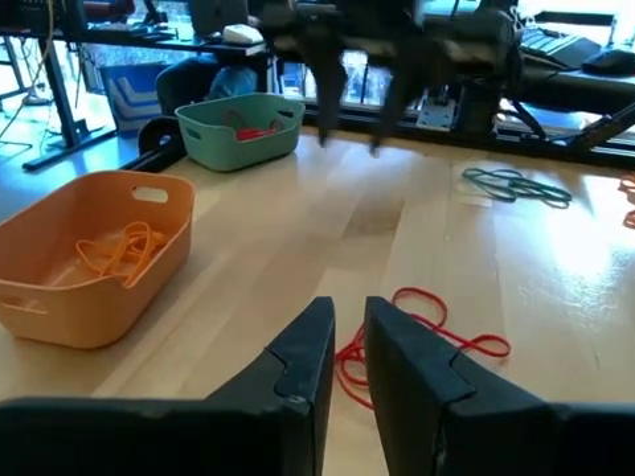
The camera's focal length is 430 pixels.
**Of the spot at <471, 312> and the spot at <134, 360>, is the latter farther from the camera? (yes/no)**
No

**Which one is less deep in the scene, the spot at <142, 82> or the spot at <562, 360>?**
spot at <562, 360>

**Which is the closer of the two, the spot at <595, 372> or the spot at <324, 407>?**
spot at <324, 407>

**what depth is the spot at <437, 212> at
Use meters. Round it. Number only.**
0.45

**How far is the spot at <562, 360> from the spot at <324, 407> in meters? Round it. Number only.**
0.26

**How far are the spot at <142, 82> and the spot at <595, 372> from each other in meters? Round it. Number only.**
2.89

